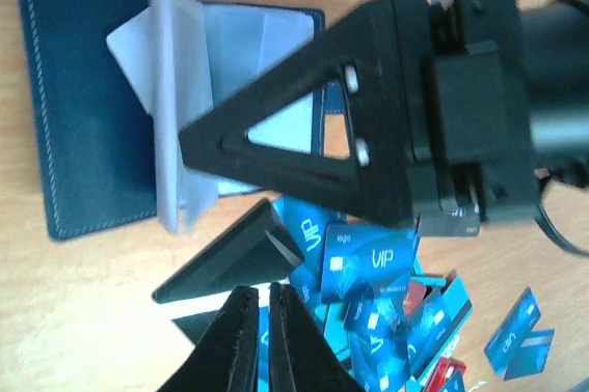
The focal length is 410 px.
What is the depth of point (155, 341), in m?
0.223
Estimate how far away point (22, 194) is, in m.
0.180
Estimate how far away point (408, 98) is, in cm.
10.8
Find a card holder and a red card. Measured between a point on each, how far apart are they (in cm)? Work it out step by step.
Card holder: at (95, 137), depth ~ 16.7 cm
Red card: at (448, 365), depth ~ 36.4 cm
Offset in the image plane ~ 30.7 cm
Depth offset = 36.4 - 16.7 = 19.7 cm
Distance = sqrt(offset in the image plane**2 + depth offset**2) = sqrt(30.7**2 + 19.7**2) = 36.5 cm
